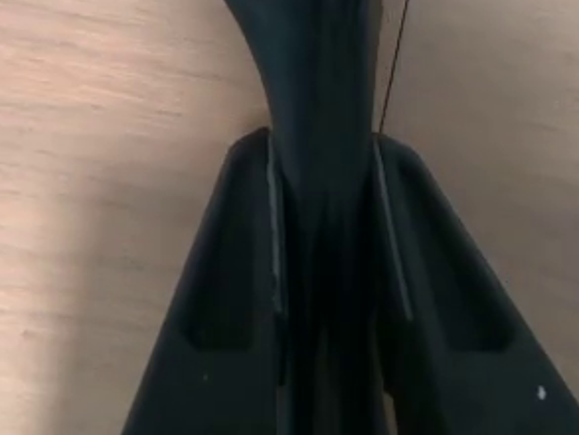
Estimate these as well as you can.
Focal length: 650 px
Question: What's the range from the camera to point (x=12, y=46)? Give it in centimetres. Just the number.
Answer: 18.0

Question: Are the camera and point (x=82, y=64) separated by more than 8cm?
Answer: yes

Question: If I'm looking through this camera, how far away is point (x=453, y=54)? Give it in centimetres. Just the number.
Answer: 17.4

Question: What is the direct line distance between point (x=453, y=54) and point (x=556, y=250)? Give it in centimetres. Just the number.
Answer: 5.8

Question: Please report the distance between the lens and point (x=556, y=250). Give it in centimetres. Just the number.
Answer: 16.7

